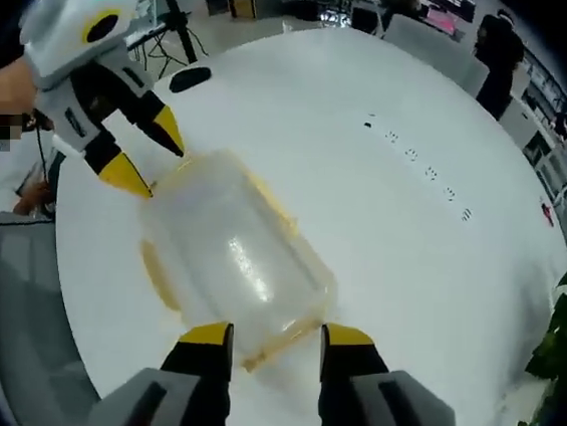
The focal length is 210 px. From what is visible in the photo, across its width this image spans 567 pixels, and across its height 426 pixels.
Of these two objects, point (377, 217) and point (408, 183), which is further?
point (408, 183)

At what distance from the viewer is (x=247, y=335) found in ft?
0.604

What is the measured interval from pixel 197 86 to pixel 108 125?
253 millimetres

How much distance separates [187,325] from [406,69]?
76.1 cm

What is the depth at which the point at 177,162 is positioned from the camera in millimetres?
280

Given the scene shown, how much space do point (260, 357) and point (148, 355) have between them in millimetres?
136

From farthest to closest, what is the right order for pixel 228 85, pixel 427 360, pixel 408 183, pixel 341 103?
1. pixel 228 85
2. pixel 341 103
3. pixel 408 183
4. pixel 427 360

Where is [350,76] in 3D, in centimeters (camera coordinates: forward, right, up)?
(38.1, 15.2, 30.2)

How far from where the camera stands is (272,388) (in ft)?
0.519

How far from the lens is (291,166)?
269mm

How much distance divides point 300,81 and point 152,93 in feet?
1.038

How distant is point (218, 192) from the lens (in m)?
0.256

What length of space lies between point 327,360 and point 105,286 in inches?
11.47

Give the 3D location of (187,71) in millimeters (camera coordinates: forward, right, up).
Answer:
(369, -214, 328)

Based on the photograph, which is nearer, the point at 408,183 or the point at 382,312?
the point at 382,312

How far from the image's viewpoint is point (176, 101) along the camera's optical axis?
1.175 feet

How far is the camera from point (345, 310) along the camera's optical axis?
0.193 meters

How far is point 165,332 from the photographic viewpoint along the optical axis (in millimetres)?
181

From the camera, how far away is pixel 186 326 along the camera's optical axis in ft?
0.610

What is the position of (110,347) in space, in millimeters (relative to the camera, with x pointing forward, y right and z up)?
(163, -224, -174)

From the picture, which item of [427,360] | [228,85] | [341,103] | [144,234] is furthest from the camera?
[228,85]

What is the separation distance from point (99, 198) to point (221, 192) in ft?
0.781

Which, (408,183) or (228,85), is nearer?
(408,183)
